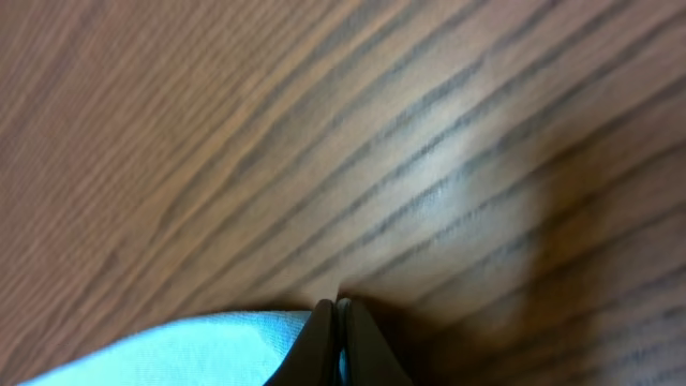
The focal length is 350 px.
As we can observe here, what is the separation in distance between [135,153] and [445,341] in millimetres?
129

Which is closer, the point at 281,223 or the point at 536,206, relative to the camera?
the point at 536,206

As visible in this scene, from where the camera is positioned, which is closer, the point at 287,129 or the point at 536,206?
the point at 536,206

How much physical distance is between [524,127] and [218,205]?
0.095 meters

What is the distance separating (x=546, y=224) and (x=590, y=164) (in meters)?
0.016

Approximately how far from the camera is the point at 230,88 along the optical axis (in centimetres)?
11.4

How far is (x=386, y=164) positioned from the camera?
9.3 centimetres

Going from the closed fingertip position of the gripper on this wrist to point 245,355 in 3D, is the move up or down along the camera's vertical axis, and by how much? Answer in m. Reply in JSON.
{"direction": "down", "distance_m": 0.019}

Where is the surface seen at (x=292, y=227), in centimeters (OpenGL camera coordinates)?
(-1.5, -1.1, -10.7)

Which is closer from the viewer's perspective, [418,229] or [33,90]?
[418,229]

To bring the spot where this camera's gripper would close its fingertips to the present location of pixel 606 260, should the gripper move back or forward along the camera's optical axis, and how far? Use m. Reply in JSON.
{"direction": "back", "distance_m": 0.021}

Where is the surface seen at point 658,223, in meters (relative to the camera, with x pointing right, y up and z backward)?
(0.064, -0.006, -0.070)

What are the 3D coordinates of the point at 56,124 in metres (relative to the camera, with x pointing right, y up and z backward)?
(-0.130, 0.031, -0.158)

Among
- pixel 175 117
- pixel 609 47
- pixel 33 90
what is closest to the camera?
pixel 609 47

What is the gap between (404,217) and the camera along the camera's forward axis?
0.302ft

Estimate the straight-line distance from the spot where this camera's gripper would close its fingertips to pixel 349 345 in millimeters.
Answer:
27

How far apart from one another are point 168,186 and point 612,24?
0.450ft

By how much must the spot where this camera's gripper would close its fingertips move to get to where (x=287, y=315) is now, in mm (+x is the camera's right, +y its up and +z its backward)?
(-16, -4, -13)

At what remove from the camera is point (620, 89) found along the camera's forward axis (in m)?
0.071

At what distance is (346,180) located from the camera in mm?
98

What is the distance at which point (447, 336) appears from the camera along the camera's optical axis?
3.50 inches

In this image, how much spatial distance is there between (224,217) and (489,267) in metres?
0.084

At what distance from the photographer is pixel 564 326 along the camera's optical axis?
0.254 ft

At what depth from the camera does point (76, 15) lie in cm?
14.6

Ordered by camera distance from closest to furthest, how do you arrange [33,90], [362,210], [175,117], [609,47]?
[609,47]
[362,210]
[175,117]
[33,90]

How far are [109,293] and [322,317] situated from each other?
0.120m

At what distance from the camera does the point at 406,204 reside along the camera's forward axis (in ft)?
0.300
